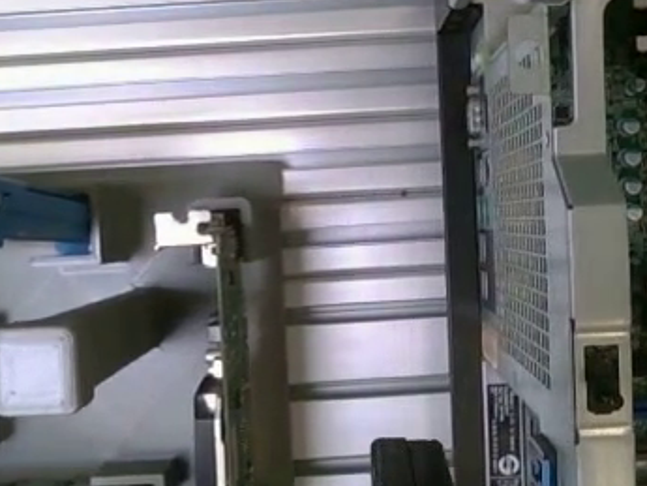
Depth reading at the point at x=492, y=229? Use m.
Maybe 0.32 metres.
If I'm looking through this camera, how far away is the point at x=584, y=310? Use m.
I'd estimate 0.21 metres.
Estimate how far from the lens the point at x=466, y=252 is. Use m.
Somewhere near 0.36 metres.
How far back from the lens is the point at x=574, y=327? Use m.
Around 0.21 metres.
